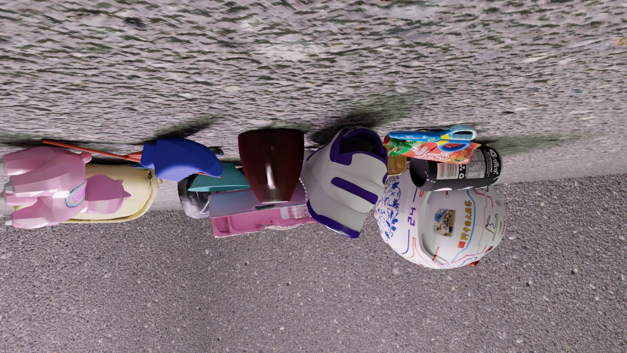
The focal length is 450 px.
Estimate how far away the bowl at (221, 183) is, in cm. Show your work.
Edge pixels: (188, 189), (249, 184)
True span across the line of sight ≈ 11.6 cm
Apparent span = √((249 - 188)² + (189 - 184)²) = 61 px
Distance = focal length × true span / apparent span = 450 × 11.6 / 61 = 85.6 cm
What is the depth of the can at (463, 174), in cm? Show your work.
Edge pixels: (411, 179), (502, 161)
True span across the line of sight ≈ 16.3 cm
Apparent span = √((502 - 411)² + (179 - 161)²) = 93 px
Distance = focal length × true span / apparent span = 450 × 16.3 / 93 = 78.9 cm
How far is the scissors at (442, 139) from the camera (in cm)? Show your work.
Edge pixels: (388, 137), (474, 128)
True span across the line of sight ≈ 11.9 cm
Apparent span = √((474 - 388)² + (137 - 128)²) = 86 px
Distance = focal length × true span / apparent span = 450 × 11.9 / 86 = 62.3 cm
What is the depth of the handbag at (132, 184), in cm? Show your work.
Edge pixels: (62, 222), (162, 181)
True span across the line of sight ≈ 17.6 cm
Apparent span = √((162 - 62)² + (222 - 181)²) = 108 px
Distance = focal length × true span / apparent span = 450 × 17.6 / 108 = 73.3 cm
